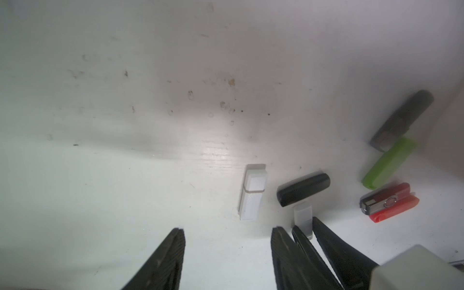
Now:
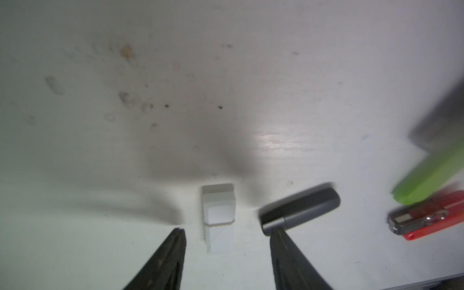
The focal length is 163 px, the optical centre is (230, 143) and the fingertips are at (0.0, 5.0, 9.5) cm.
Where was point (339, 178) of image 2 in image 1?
[328, 167]
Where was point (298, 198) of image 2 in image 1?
[304, 179]
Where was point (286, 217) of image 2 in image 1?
[296, 191]
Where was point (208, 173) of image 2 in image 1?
[253, 156]
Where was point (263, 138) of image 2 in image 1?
[287, 135]
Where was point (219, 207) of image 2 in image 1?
[258, 178]
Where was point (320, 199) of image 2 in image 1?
[319, 180]
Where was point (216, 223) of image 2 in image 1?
[253, 190]
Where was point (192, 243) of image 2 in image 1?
[229, 211]
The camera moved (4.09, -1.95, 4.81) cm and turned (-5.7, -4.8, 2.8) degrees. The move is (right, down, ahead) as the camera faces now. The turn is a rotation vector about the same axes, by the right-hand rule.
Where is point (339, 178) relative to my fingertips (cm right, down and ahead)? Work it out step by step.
In image 1: (328, 167)
Lens distortion: small
Without the rotation = (328, 167) rotated by (5.7, 4.8, -2.8) degrees = (347, 146)
Shift in y = 146 - 178 = -32 px
Pixels from centre = 146 - 143 = 3 px
Depth = (focal length * move down - pixels from centre * move ahead) / shift = (163 * (-1.95) - 3 * 4.81) / (-32) = (-317.85 - 14.43) / (-32) = -332.28 / (-32) = 10.4 cm
Right of the camera = (x - centre x) * depth / focal length = (339 - 230) * 10.4 / 163 = 7.0 cm
Down from the camera = (y - centre y) * depth / focal length = (178 - 143) * 10.4 / 163 = 2.2 cm
Offset = (right, down, depth) - fingertips = (7.0, 2.2, 10.4) - (0.0, 5.0, 9.5) = (7.0, -2.8, 0.9) cm
If I closed now, would that point be between the fingertips? no
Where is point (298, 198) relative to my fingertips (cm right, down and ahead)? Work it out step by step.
In image 1: (304, 179)
Lens distortion: small
Without the rotation = (304, 179) rotated by (5.7, 4.8, -2.8) degrees = (321, 159)
Shift in y = 159 - 198 = -39 px
Pixels from centre = 159 - 143 = 16 px
Depth = (focal length * move down - pixels from centre * move ahead) / shift = (163 * (-1.95) - 16 * 4.81) / (-39) = (-317.85 - 76.96) / (-39) = -394.81 / (-39) = 10.1 cm
Right of the camera ~ 4.2 cm
Down from the camera ~ 3.2 cm
Offset = (right, down, depth) - fingertips = (4.2, 3.2, 10.1) - (0.0, 5.0, 9.5) = (4.2, -1.8, 0.6) cm
If I closed now, would that point be between the fingertips? maybe
